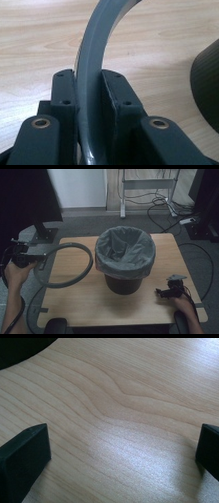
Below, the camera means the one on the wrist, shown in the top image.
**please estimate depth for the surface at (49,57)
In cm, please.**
Approx. 33.8 cm.

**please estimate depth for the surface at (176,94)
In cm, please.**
Approx. 40.5 cm.

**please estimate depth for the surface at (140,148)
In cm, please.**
Approx. 7.9 cm.

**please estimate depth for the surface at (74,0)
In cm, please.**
Approx. 40.2 cm.

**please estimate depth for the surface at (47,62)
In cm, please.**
Approx. 33.3 cm.

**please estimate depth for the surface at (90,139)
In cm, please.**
Approx. 9.0 cm.

